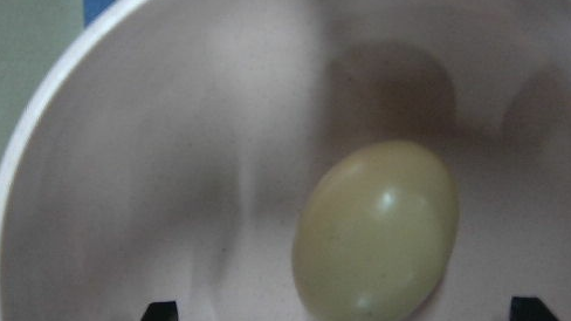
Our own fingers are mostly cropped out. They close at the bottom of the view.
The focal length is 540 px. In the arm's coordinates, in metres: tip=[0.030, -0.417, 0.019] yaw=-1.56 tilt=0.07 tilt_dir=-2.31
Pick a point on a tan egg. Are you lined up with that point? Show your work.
Tan egg: at (379, 219)
Where the gripper would land: (340, 314)
Gap right in the picture ≈ 0.010 m
Gap up in the picture ≈ 0.032 m
Picture right, in the arm's axes = (cos(yaw), sin(yaw)) = (cos(-1.56), sin(-1.56)) = (0.011, -1.000)
Picture up, in the arm's axes = (-sin(yaw), cos(yaw)) = (1.000, 0.011)
Move = gap right × picture right + gap up × picture up = 0.010 × (0.011, -1.000) + 0.032 × (1.000, 0.011) = (0.032, -0.010) m
Goal = tip + move = (0.030, -0.417) + (0.032, -0.010) = (0.062, -0.427) m
Distance to move = √(0.032² + (-0.010)²) = 0.034 m
Lined up (within 0.02 m)? 0.034 ≥ 0.02, so no
